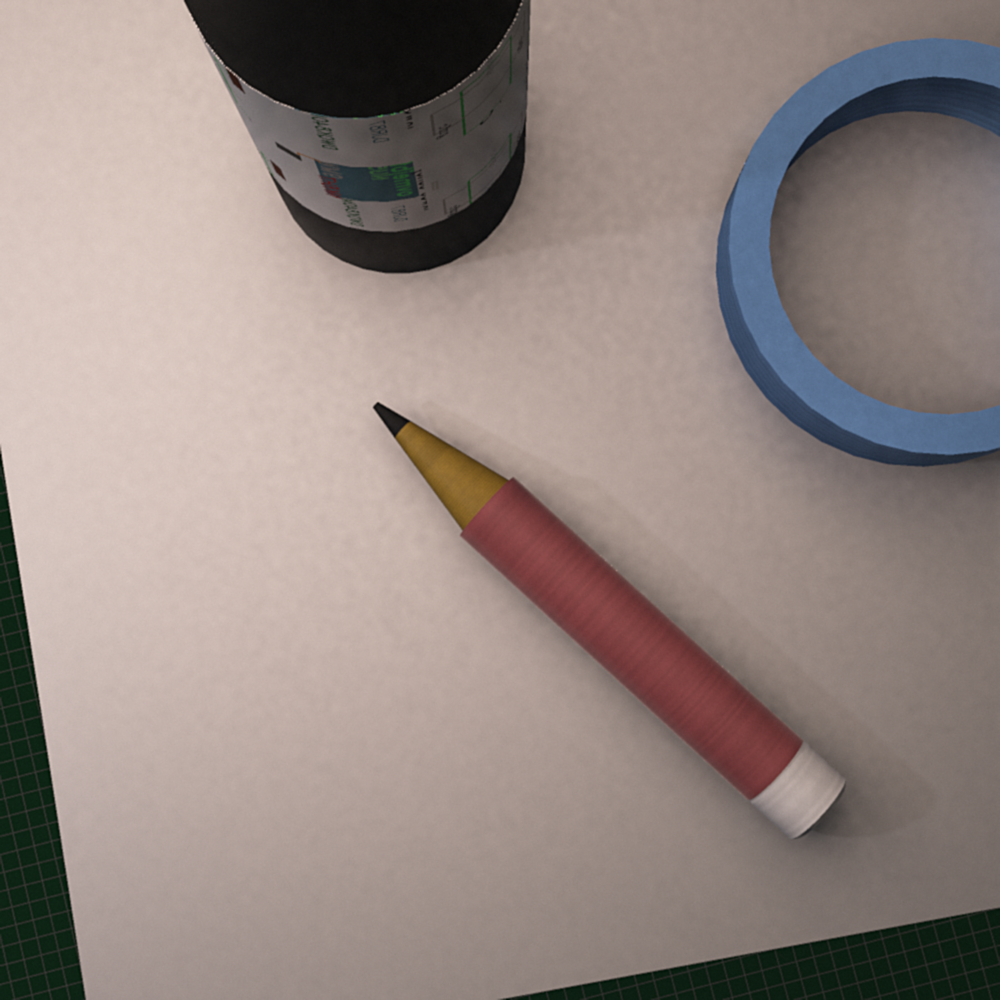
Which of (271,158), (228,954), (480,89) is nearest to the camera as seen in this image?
(480,89)

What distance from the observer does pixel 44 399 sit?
0.392m

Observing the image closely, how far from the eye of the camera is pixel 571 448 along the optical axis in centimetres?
39.1

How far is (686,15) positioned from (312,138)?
0.462 feet

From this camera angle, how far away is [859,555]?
0.388 metres

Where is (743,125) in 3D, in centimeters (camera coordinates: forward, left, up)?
(39.8, -5.8, 8.9)

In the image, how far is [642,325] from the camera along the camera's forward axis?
1.290 ft

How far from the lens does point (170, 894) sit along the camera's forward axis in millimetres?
382

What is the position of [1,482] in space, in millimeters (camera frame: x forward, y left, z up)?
(1665, 495, 17)

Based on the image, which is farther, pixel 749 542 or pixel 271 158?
pixel 749 542

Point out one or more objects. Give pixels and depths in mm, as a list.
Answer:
- marker (627, 634): 368 mm

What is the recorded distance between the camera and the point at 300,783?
1.260 feet

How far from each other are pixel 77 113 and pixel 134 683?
0.136 meters

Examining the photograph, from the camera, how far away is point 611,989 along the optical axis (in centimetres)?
161.7

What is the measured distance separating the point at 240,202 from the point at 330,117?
121 mm

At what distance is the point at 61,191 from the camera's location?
15.63 inches

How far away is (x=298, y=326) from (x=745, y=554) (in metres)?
0.117

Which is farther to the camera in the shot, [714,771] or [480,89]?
[714,771]
